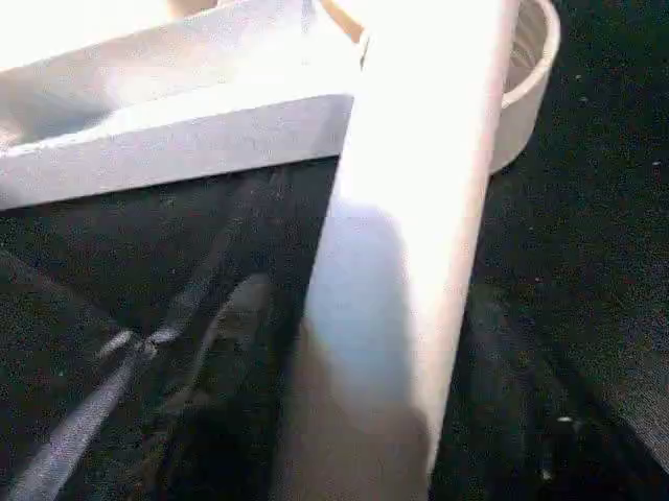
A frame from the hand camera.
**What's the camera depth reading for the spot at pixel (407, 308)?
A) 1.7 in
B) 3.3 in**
B

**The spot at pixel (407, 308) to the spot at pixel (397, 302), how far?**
0.1 in

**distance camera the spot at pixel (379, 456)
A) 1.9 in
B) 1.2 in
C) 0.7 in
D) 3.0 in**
D

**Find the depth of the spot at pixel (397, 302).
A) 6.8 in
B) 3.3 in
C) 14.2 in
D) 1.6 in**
B

